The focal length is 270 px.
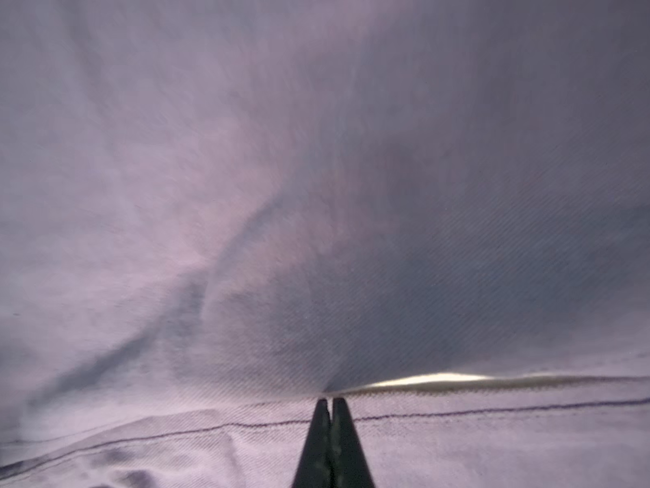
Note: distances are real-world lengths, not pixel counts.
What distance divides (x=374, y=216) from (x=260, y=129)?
0.055 meters

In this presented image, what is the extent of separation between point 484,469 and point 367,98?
158mm

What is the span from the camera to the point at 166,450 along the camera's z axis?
14.5cm

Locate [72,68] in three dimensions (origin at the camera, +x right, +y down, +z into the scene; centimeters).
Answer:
(-10.6, -6.9, 11.9)

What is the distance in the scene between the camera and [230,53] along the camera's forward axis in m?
0.106

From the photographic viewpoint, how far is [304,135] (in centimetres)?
10.7

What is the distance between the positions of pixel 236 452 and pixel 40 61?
193 millimetres

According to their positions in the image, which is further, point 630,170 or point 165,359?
point 165,359

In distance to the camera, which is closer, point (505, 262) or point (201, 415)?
point (505, 262)

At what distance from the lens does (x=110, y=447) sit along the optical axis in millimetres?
149

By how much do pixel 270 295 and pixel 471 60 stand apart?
0.366 ft

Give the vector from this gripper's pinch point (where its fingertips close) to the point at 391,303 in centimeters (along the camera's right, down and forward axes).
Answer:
(2.8, -3.0, 2.1)

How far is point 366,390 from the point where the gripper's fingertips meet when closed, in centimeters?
3.8

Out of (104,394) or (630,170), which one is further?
(104,394)

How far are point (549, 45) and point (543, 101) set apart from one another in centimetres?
1.5

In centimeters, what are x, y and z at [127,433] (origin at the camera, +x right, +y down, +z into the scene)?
(-10.8, 9.7, 14.7)

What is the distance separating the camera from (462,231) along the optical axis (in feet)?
0.340

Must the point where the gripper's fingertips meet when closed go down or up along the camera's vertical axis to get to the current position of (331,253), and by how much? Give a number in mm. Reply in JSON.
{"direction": "up", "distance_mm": 50}

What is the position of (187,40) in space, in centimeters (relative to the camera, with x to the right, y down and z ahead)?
(-5.3, -7.3, 10.8)

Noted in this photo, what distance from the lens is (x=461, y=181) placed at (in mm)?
101

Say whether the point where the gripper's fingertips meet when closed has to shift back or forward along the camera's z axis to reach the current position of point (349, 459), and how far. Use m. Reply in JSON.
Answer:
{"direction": "back", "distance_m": 0.028}

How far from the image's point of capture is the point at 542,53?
90mm

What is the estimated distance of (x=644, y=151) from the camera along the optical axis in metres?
0.089

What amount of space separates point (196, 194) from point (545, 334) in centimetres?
15.1

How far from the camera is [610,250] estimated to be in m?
0.096
